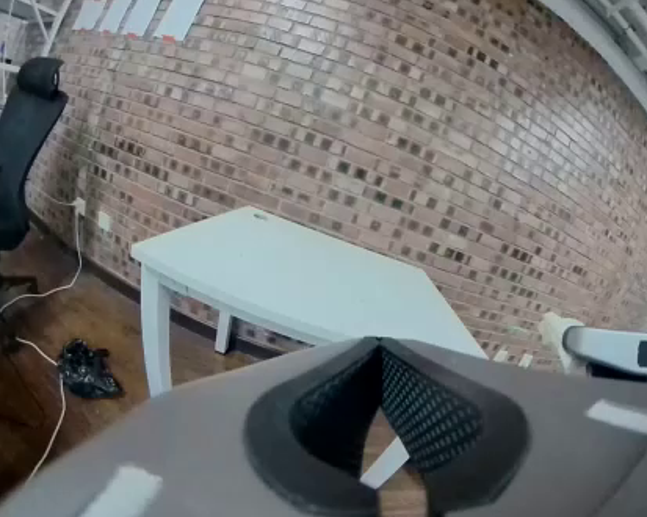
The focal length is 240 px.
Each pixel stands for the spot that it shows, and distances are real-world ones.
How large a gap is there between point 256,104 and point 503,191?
116.3 centimetres

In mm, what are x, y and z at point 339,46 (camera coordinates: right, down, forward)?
(23, -853, 734)

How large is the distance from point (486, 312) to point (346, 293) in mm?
936

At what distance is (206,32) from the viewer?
0.76m

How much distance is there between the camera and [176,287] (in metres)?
0.45

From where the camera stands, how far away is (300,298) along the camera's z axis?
50.1 centimetres

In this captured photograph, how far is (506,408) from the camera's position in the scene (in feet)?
0.16

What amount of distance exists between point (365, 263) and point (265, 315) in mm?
467

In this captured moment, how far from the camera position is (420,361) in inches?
3.33

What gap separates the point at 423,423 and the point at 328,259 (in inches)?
26.54

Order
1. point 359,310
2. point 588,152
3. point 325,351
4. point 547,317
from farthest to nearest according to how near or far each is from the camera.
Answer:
point 588,152 → point 359,310 → point 547,317 → point 325,351

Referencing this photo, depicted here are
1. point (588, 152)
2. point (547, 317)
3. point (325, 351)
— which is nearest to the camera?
point (325, 351)

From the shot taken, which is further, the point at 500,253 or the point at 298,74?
the point at 500,253

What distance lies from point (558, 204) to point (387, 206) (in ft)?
3.07

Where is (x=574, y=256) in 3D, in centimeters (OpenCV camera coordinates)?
(140.9, 4.7, 89.7)

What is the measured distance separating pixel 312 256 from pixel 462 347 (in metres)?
0.48

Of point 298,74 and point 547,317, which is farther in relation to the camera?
point 298,74

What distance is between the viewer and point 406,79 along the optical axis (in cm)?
74.7

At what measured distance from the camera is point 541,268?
94.3 cm

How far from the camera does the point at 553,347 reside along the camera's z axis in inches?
5.47

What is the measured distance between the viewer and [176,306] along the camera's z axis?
1.22 metres

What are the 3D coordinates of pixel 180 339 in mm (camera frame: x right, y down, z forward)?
(-746, 429, 1185)

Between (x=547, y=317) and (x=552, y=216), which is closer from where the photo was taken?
(x=547, y=317)
